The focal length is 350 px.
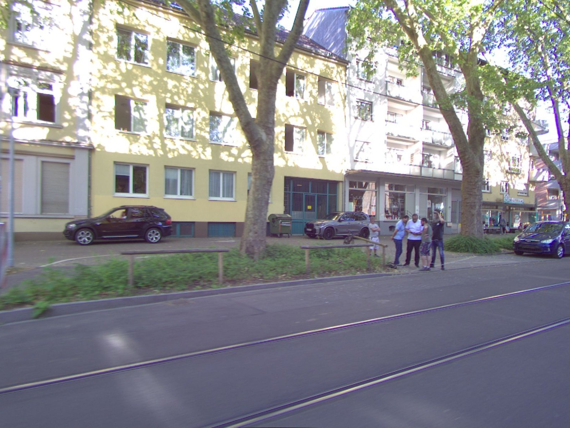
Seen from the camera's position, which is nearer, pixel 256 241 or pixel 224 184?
pixel 256 241

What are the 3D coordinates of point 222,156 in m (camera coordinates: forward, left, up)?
(21.53, 3.86, 3.41)

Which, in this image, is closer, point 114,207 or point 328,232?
point 114,207

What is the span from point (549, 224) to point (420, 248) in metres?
11.7

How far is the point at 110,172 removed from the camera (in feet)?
60.1

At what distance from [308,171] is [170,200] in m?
9.75

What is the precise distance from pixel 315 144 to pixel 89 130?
1448cm

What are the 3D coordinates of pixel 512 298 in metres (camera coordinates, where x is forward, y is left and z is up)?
(6.84, -4.39, -1.56)

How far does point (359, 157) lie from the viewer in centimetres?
2772

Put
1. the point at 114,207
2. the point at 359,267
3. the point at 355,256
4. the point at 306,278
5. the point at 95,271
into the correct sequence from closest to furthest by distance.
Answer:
the point at 95,271 → the point at 306,278 → the point at 359,267 → the point at 355,256 → the point at 114,207

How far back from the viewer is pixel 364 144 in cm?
2799

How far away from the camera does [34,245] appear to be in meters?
14.3

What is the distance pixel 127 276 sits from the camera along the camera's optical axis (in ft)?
22.2

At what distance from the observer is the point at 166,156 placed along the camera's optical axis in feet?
65.0

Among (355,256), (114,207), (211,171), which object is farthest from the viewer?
(211,171)

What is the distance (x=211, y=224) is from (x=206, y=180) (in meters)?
2.58

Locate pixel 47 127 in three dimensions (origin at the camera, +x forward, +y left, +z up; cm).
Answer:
(1702, 1163, 407)

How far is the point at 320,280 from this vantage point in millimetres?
8909

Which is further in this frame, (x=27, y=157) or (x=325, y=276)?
(x=27, y=157)

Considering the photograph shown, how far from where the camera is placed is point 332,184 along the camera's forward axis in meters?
27.4

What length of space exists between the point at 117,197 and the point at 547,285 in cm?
1835

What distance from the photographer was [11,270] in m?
8.55

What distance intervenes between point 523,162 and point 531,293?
40.2 metres
